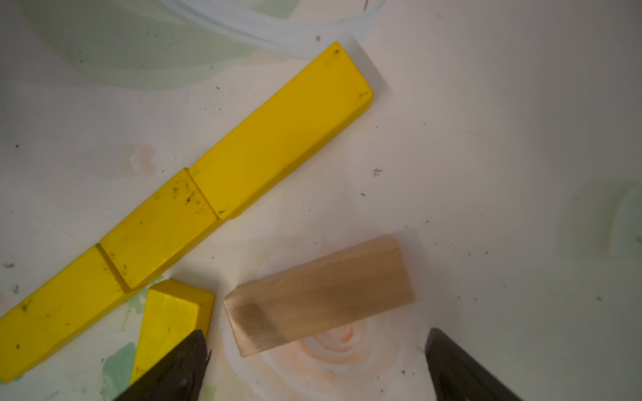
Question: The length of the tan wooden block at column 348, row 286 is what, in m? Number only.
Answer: 0.090

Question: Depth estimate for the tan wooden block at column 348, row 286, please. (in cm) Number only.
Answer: 10.8

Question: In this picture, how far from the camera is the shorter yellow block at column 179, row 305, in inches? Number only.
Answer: 4.6

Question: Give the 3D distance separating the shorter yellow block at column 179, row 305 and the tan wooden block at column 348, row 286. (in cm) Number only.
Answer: 8.8

